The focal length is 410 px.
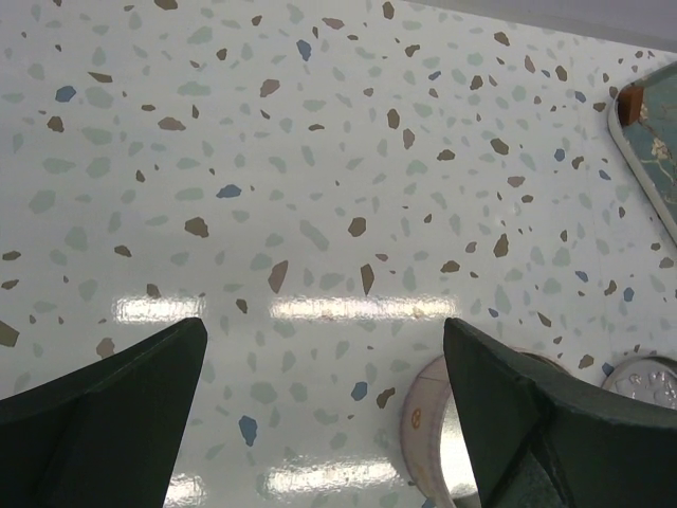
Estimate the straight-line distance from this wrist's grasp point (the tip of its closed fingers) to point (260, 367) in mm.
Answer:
184

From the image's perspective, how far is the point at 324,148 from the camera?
36.1cm

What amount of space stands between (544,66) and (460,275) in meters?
0.261

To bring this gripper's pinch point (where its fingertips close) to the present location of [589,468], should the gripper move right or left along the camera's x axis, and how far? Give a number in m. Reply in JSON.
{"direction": "right", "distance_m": 0.045}

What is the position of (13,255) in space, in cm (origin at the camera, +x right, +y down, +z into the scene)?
(-23.4, -0.1, 28.8)

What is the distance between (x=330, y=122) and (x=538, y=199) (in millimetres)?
218

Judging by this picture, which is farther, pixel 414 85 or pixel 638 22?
pixel 638 22

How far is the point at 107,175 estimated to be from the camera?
12.33 inches

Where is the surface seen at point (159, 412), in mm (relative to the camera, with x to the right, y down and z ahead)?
(-50, 41, 110)

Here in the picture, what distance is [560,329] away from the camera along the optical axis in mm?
383

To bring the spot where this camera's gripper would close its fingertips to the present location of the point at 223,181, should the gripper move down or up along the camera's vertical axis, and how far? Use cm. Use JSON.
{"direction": "up", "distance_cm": 8.6}

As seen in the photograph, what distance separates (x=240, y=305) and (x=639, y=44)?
0.547m

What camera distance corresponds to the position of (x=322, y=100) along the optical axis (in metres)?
0.370

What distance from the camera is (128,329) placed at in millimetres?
296

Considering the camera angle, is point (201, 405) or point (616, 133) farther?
point (616, 133)

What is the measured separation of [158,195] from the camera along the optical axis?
0.320 metres

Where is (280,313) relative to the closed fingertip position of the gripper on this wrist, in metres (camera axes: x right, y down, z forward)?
(-0.042, 0.020, 0.176)

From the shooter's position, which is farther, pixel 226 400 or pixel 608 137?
pixel 608 137

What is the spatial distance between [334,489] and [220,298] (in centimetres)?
16.8

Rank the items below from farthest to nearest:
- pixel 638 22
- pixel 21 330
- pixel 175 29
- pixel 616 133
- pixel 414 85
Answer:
pixel 638 22 → pixel 616 133 → pixel 414 85 → pixel 175 29 → pixel 21 330

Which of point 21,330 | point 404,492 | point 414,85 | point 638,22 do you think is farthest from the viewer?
point 638,22

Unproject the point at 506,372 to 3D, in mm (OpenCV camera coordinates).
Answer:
(37, 26, 93)

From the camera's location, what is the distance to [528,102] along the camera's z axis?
42.7 cm

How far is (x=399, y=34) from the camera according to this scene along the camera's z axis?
15.94 inches

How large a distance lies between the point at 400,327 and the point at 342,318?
51 millimetres

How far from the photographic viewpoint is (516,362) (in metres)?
0.098

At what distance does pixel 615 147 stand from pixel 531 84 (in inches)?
4.58
